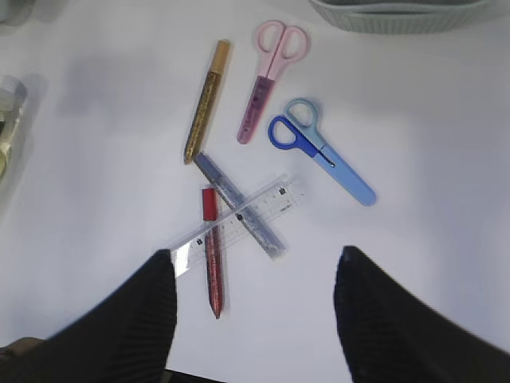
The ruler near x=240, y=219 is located 26.3 cm from the end effector's fingertips.
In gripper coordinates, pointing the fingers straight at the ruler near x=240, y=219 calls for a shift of 0.9 cm left and 12.4 cm down.
